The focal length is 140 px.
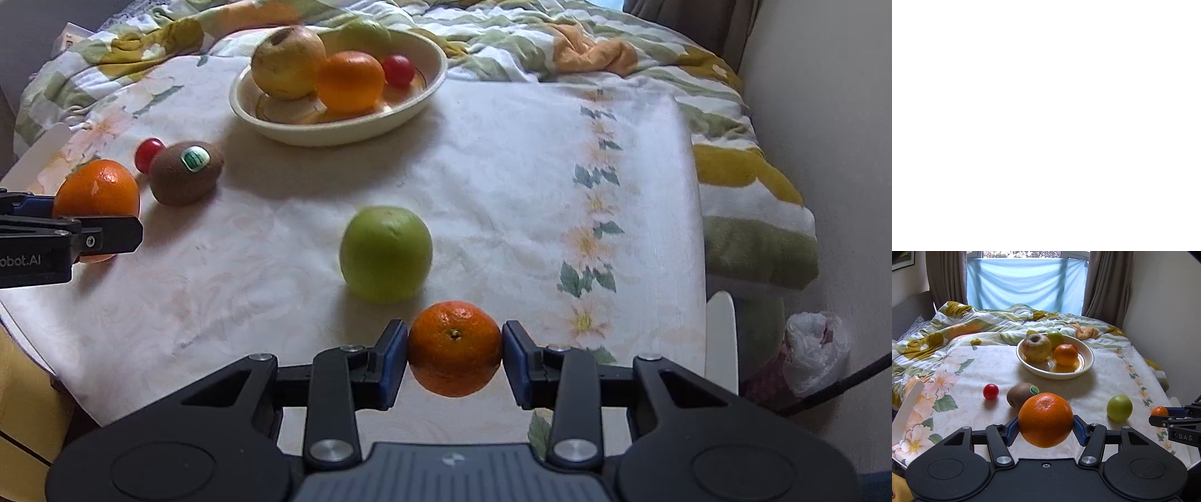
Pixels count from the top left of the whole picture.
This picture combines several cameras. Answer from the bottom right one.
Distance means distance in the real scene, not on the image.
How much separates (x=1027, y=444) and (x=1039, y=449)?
0.020 metres

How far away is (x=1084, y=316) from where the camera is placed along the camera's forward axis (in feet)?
4.468

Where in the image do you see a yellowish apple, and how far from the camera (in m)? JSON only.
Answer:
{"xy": [1036, 348], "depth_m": 0.309}

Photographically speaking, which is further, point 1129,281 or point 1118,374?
point 1129,281

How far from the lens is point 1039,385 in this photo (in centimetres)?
30.5

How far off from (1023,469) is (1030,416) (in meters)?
0.063

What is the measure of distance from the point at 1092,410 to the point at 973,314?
3.162 ft

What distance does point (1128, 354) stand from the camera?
438 millimetres

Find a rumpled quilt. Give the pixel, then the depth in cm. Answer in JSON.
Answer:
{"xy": [969, 324], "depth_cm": 78.0}

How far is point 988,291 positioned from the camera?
1.225m

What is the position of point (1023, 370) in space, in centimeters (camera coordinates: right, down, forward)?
(-5.3, -3.6, 33.6)

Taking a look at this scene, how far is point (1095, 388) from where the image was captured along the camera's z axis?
31.2 centimetres

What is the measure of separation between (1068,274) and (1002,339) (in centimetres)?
107.3

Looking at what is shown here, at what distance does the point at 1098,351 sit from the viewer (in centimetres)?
44.9

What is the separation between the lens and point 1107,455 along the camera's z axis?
0.662 feet

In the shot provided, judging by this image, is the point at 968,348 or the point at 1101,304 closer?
the point at 968,348

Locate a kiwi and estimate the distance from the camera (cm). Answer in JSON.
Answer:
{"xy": [1019, 396], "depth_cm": 23.5}

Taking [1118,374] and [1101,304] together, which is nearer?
[1118,374]

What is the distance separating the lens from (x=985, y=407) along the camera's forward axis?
0.253 m

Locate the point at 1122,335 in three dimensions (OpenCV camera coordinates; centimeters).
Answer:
(60.2, -39.8, 98.1)

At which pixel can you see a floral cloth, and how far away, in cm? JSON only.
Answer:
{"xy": [973, 370], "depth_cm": 32.4}

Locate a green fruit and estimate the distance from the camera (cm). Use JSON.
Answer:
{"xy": [1055, 338], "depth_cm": 37.4}

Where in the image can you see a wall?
(1162, 308)
